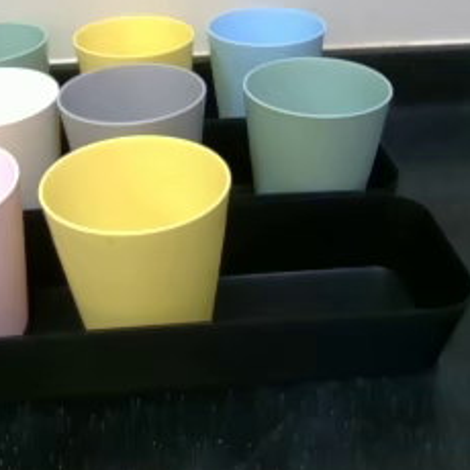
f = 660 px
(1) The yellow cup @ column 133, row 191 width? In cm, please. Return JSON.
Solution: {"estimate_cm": 6.5}
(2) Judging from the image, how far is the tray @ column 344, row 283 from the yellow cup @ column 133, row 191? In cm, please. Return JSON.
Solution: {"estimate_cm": 12.0}
